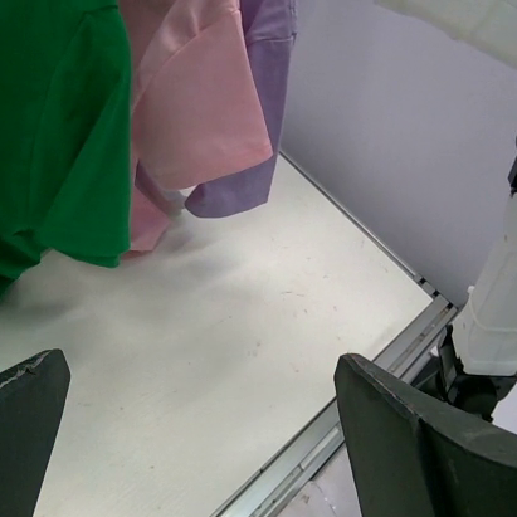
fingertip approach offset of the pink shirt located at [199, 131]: 31.9 cm.
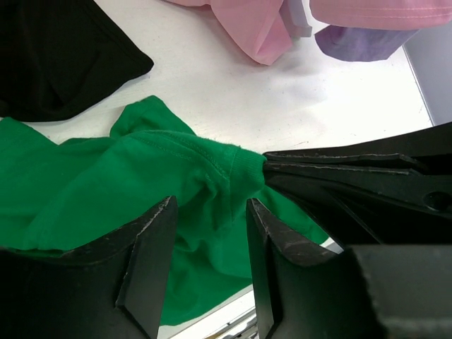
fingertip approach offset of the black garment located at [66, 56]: 20.3 cm.
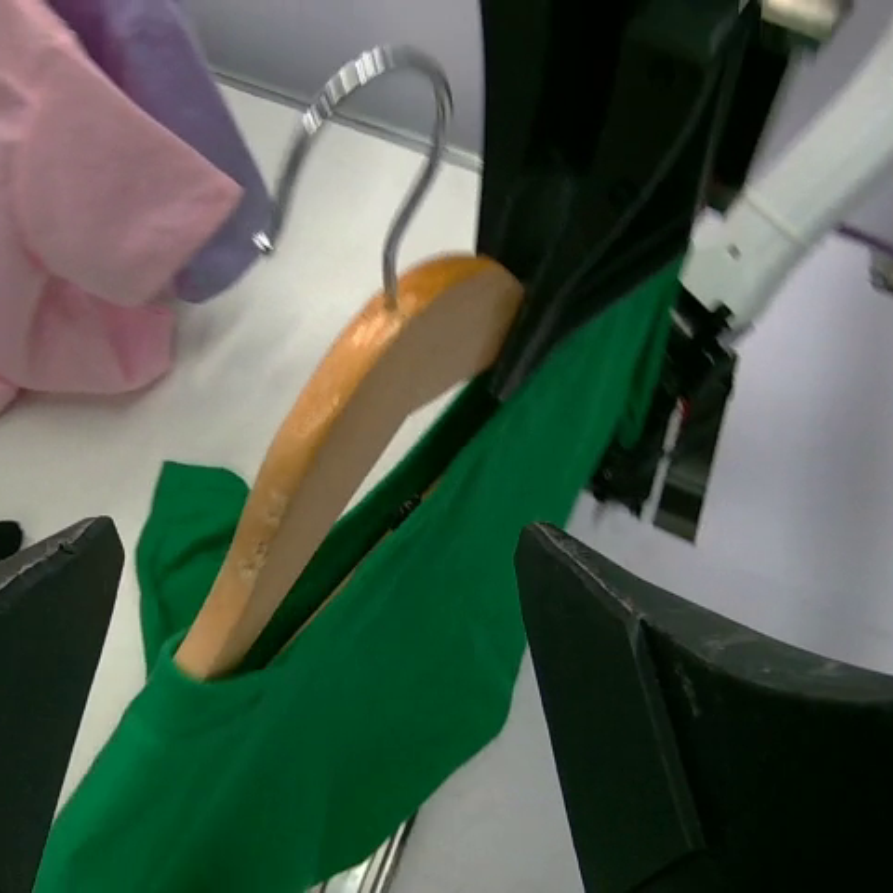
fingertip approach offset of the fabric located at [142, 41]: 35.8 cm.
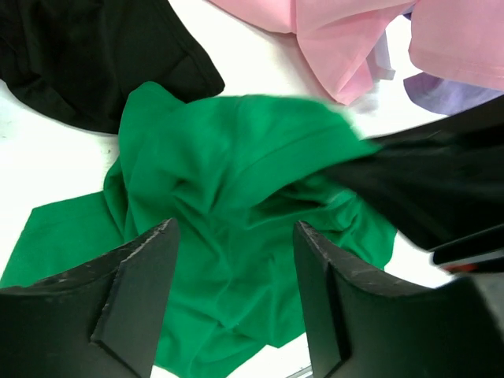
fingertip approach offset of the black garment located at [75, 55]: 18.7 cm.
